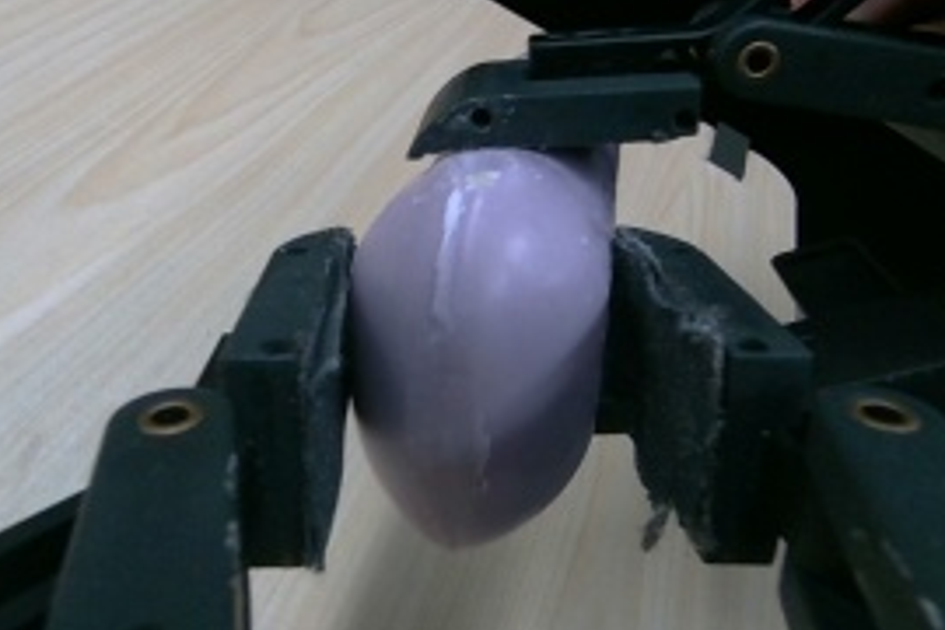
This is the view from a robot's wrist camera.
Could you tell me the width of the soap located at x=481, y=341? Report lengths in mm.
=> 29 millimeters.
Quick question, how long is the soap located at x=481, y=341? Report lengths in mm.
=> 45 millimeters.
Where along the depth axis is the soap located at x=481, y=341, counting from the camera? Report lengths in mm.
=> 80 millimeters.
